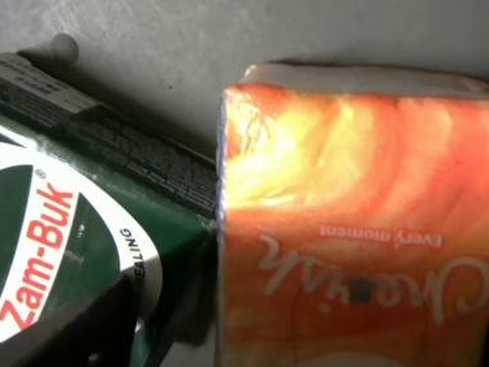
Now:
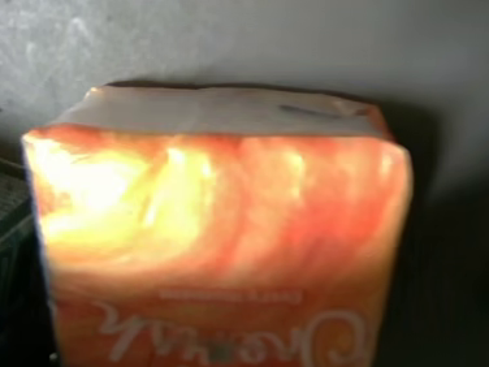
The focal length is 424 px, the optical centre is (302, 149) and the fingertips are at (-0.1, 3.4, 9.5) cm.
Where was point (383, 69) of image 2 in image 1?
out of view
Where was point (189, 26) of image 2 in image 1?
[334, 15]
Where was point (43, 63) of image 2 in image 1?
[211, 47]
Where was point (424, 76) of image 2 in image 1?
out of view
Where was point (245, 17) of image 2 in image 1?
[382, 6]
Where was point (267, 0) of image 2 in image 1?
out of view
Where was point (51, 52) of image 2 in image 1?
[218, 38]
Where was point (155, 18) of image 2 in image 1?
[306, 8]
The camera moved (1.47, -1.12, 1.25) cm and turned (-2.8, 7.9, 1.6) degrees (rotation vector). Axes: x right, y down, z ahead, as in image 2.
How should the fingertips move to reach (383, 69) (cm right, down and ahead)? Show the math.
Match in image 1: out of view, so can't triangulate
Estimated depth ≈ 8.2 cm
Right of the camera = (x - centre x) · depth / focal length = (383 - 302) · 8.2 / 424 = 1.6 cm
Down from the camera = (y - centre y) · depth / focal length = (69 - 149) · 8.2 / 424 = -1.5 cm
From the fingertips = (right, down, depth) - fingertips = (1.6, -1.5, 8.2) - (-0.1, 3.4, 9.5) = (1.7, -4.9, -1.3) cm
Between the fingers? no
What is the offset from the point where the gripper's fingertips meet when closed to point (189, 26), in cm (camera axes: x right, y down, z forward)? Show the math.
Match in image 1: (334, 15)
Lens distortion: small
With the camera's turn undone = (334, 15) rotated by (2.8, -7.9, -1.6) degrees = (271, -8)
Parallax in x = 271 - 189 = 82 px
Pixels from centre = 271 - 302 = -31 px
Depth = (focal length · move right - pixels from centre · move ahead) / parallax = (424 · 1.47 - (-31) · 1.25) / 82 = (623.28 - (-38.75)) / 82 = 662.03 / 82 = 8.1 cm
Right of the camera = (x - centre x) · depth / focal length = (189 - 302) · 8.1 / 424 = -2.2 cm
Down from the camera = (y - centre y) · depth / focal length = (26 - 149) · 8.1 / 424 = -2.3 cm
From the fingertips = (right, down, depth) - fingertips = (-2.2, -2.3, 8.1) - (-0.1, 3.4, 9.5) = (-2.1, -5.7, -1.4) cm
Between the fingers? no
